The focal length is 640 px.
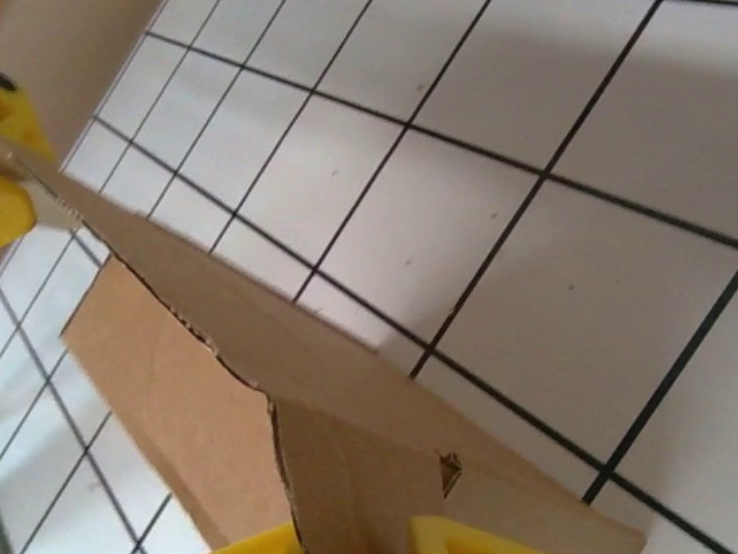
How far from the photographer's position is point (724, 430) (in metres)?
0.225

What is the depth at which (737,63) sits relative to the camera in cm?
27.7

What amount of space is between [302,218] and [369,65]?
0.110 m

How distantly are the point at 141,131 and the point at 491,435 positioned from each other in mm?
446

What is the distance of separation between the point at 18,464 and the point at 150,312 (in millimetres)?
398

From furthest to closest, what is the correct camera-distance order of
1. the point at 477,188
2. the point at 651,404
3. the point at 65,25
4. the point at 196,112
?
the point at 65,25
the point at 196,112
the point at 477,188
the point at 651,404

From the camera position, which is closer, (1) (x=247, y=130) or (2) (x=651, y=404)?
(2) (x=651, y=404)

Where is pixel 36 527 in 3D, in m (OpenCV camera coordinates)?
(-0.242, 0.182, 0.444)

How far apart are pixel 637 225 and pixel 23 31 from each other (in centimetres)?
66.4

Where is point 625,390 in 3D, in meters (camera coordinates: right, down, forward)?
(0.101, 0.045, 0.250)

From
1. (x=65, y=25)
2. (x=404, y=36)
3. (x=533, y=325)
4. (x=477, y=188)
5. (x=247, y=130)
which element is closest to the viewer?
(x=533, y=325)

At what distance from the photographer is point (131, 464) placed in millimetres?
407

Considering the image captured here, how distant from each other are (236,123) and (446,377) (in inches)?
11.20

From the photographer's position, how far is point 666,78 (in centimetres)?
29.3

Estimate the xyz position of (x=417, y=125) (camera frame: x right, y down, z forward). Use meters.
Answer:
(0.028, -0.087, 0.374)

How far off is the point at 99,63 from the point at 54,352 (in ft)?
1.207

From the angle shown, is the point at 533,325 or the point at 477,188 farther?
the point at 477,188

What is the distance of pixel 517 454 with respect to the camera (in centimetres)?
26.4

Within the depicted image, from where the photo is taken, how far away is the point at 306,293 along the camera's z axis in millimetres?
374

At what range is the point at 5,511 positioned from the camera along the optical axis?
0.476 metres

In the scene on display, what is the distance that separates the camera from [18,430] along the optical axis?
0.509 meters

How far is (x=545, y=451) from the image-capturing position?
0.849 feet
